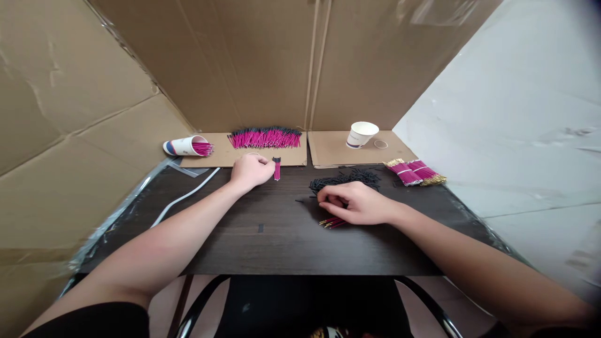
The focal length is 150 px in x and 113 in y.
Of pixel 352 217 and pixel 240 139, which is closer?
pixel 352 217

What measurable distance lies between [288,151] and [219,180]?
220 millimetres

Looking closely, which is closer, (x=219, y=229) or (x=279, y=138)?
(x=219, y=229)

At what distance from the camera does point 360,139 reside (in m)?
0.426

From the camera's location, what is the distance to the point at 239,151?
459 millimetres

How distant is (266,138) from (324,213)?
33.4cm

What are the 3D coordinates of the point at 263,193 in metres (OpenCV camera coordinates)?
(-0.077, 0.076, 0.369)

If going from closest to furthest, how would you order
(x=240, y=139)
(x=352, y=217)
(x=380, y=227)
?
(x=352, y=217), (x=380, y=227), (x=240, y=139)

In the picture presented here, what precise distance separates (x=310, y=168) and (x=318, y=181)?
0.061 meters

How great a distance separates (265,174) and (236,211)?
12.5 centimetres

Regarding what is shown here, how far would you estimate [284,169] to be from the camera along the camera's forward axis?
42.9cm

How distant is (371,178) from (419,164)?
0.493ft

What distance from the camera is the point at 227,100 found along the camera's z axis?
0.413 meters

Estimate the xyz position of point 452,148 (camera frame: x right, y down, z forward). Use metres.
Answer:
(0.388, -0.069, 0.368)

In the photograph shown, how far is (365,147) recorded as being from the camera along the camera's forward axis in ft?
1.592

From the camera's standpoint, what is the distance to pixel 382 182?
0.398 meters

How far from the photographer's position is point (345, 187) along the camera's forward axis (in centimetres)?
26.9

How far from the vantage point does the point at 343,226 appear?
1.027 feet

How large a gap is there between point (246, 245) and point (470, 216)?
50.3 centimetres

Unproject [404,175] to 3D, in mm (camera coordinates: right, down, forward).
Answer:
(286, 18, 388)

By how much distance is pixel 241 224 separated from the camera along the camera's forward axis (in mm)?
315

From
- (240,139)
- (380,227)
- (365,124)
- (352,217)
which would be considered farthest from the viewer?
(240,139)
